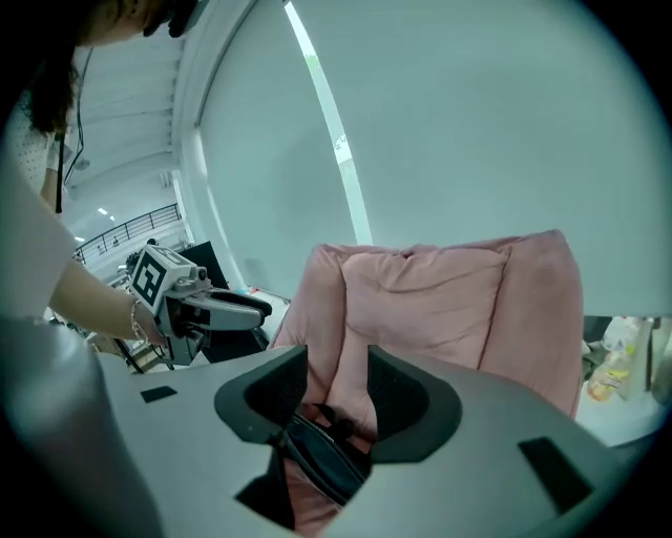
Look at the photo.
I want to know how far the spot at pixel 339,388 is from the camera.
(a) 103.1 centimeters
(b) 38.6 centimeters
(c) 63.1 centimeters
b
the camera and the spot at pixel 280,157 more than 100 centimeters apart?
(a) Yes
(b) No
b
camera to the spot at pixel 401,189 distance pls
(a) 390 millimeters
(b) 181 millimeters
a
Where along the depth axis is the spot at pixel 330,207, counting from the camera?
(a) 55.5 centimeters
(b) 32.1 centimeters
a
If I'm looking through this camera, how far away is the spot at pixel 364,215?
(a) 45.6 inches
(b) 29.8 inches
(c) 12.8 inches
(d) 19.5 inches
d
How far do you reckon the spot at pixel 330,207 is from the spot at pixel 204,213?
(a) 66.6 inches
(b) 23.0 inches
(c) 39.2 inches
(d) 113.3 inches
a
